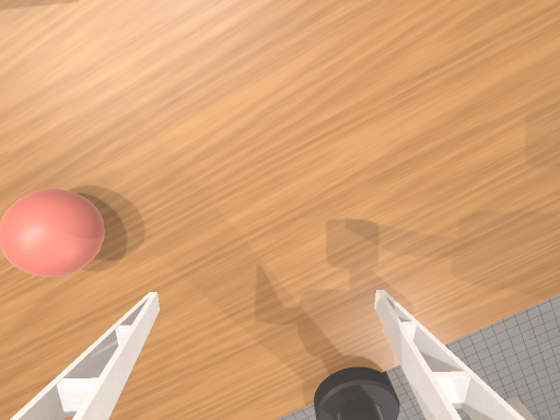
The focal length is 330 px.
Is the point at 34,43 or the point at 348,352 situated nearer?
the point at 34,43

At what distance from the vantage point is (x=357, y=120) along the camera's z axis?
269mm

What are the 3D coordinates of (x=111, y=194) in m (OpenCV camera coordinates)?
(-0.143, -0.013, 0.279)

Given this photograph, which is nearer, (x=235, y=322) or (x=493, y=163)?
(x=493, y=163)

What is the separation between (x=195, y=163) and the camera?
274 millimetres

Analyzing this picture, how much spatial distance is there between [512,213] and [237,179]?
250 millimetres

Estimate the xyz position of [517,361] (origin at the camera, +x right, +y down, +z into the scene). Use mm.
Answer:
(1006, 640, 1399)

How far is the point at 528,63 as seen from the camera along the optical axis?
26.0 centimetres

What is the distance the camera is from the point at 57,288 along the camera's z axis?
306mm

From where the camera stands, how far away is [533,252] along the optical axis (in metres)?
0.316

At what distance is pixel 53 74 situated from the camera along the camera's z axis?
24.8 cm

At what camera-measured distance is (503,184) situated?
29.2 cm

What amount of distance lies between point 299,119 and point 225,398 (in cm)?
30.2

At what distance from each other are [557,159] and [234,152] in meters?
0.278

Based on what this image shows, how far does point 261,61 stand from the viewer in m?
0.251

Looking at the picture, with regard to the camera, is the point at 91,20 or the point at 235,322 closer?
the point at 91,20

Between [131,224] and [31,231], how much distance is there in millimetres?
78
